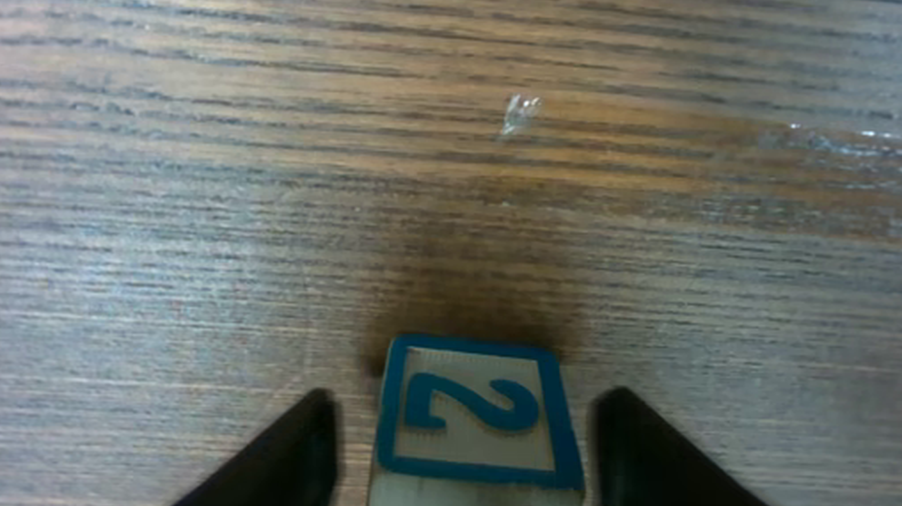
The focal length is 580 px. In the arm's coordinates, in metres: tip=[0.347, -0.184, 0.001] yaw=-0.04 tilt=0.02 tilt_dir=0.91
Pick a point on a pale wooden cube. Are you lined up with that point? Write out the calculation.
Pale wooden cube: at (476, 467)
Spot straight below the gripper: (469, 418)
Offset right in the image ≈ 0.001 m
Offset up in the image ≈ 0.006 m (as if seen from straight overhead; perspective puts the point's pixel below the landing spot)
Image right, in the arm's axes = (cos(yaw), sin(yaw)) = (cos(-0.04), sin(-0.04)) = (0.999, -0.040)
Image up, in the arm's axes = (-sin(yaw), cos(yaw)) = (0.040, 0.999)
Move = offset right × image right + offset up × image up = 0.001 × (0.999, -0.040) + 0.006 × (0.040, 0.999) = (0.001, 0.006) m
New position = tip + move = (0.347, -0.184) + (0.001, 0.006) = (0.348, -0.178) m
Length of the move = √(0.001² + 0.006²) = 0.006 m
Lined up (within 0.02 m)? 0.006 < 0.02, so yes
